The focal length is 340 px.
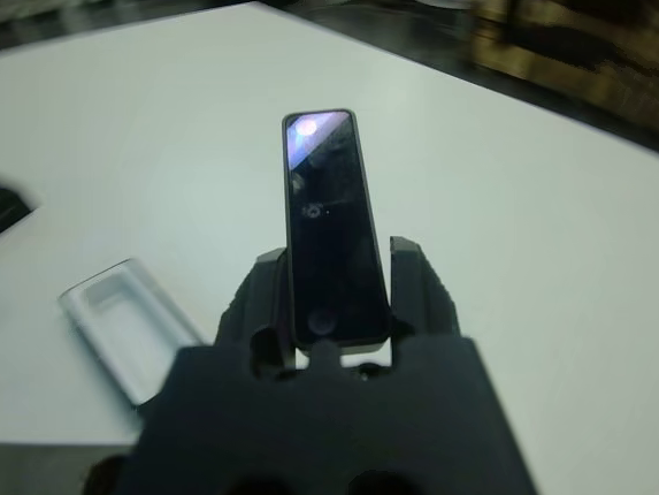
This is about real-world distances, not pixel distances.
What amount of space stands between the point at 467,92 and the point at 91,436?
599 millimetres

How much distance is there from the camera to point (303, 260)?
9.7cm

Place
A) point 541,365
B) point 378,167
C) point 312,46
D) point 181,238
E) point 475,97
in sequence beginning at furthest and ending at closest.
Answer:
point 312,46 → point 475,97 → point 378,167 → point 181,238 → point 541,365

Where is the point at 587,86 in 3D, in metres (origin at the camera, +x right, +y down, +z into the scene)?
(1.512, -0.942, 2.003)

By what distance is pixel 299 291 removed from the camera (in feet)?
0.303

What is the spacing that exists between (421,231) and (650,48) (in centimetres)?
239.2

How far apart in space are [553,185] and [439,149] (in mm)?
131

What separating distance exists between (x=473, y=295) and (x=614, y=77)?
2423 mm

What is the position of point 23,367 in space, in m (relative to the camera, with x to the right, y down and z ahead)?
(-0.194, 0.076, 0.212)

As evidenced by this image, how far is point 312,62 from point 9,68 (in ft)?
1.535

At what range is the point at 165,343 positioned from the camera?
22.1cm

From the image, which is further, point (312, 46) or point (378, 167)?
point (312, 46)

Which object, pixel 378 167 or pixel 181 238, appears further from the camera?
pixel 378 167

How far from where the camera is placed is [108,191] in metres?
0.337

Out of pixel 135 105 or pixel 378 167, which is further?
pixel 135 105

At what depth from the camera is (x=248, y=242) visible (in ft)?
0.976

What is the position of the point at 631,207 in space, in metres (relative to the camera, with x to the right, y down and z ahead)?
(0.321, -0.042, 0.356)

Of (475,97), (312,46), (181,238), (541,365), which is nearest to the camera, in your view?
(541,365)

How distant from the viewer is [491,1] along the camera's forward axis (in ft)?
7.142

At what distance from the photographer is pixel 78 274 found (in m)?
0.266

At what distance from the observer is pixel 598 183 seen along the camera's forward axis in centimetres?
38.3

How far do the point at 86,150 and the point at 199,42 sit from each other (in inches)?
14.00

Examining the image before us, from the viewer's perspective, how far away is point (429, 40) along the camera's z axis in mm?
2553
